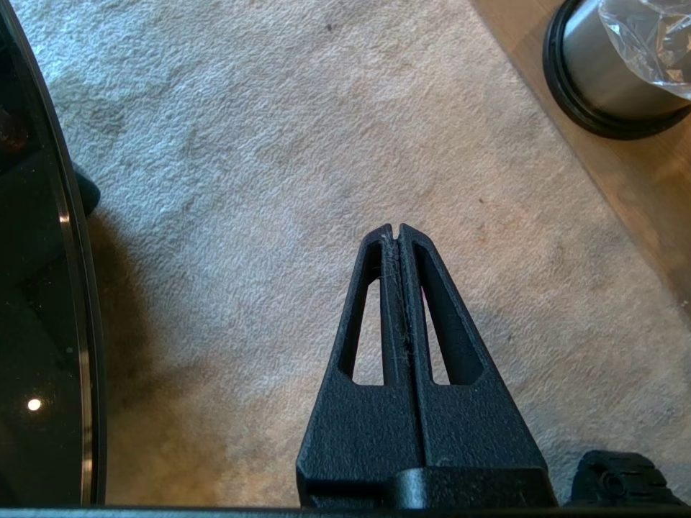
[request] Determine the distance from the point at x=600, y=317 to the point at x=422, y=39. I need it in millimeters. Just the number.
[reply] 457
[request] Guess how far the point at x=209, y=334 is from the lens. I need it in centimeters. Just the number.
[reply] 64.3
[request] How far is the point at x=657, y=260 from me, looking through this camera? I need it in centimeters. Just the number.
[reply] 64.3
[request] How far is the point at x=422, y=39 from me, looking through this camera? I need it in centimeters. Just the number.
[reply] 65.6
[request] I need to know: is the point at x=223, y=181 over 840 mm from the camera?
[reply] no
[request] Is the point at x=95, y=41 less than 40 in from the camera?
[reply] yes
